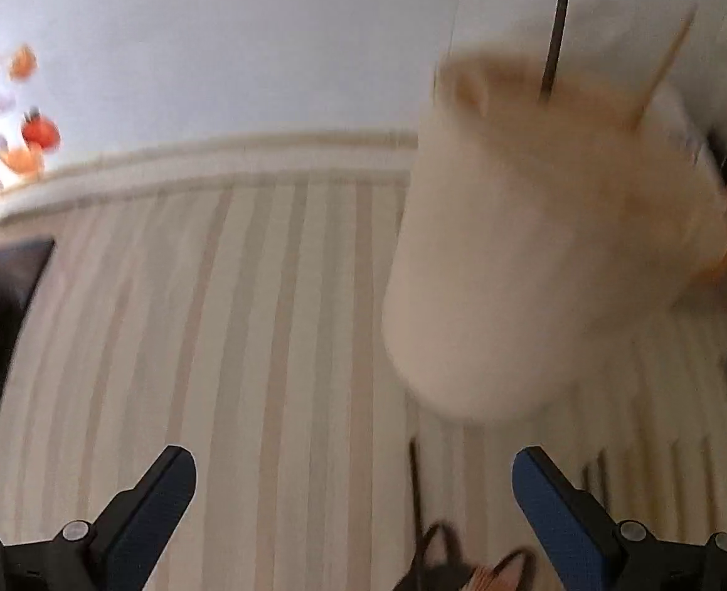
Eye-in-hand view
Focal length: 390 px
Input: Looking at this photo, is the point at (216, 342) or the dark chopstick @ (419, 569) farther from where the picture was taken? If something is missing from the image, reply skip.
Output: point at (216, 342)
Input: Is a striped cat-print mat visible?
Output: yes
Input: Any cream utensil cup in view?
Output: yes
